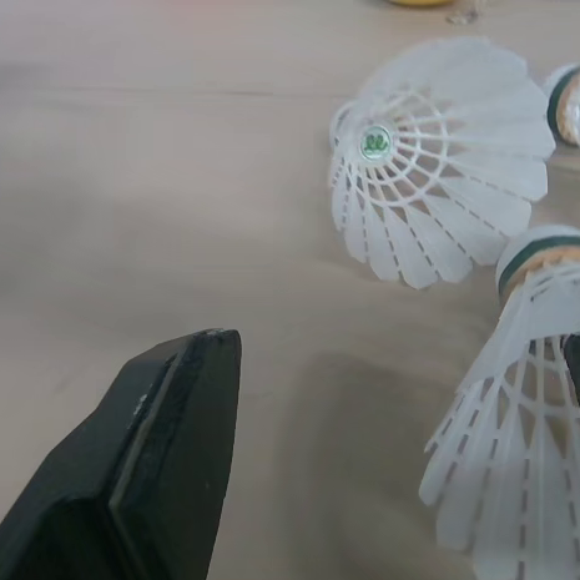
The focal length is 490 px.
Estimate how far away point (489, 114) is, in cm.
14.9
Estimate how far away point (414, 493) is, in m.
0.10
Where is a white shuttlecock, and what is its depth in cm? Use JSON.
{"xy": [443, 149], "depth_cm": 15.2}
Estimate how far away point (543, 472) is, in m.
0.10
